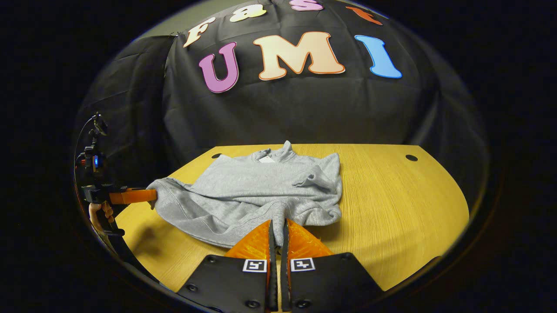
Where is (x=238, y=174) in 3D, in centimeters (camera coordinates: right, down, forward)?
(-12.1, 4.8, 40.1)

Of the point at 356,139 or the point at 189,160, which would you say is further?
the point at 189,160

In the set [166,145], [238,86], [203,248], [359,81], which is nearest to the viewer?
[203,248]

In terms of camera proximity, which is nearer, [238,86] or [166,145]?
[238,86]

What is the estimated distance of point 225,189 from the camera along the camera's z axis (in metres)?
0.331

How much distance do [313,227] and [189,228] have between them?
218 mm

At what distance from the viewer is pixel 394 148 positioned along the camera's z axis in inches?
17.83

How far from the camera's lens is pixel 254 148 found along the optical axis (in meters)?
0.659

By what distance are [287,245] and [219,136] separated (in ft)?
2.553

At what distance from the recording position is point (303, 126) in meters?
0.583

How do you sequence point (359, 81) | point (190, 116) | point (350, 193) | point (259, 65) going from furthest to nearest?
point (190, 116)
point (259, 65)
point (359, 81)
point (350, 193)

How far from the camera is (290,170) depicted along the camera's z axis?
39.5cm

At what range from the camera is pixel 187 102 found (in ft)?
2.194

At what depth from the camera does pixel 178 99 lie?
668 mm

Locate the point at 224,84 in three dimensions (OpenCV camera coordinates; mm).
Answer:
(-268, -424, 548)

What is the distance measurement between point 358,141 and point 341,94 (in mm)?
240

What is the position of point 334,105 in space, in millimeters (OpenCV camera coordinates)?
(224, -251, 489)

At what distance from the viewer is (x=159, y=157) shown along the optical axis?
0.743 meters

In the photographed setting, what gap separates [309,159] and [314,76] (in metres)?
0.379

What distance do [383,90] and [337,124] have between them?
0.288 m

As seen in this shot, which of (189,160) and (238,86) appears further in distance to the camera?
(189,160)

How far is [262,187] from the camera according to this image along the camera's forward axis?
32.8 cm

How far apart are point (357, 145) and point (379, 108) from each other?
0.211 m
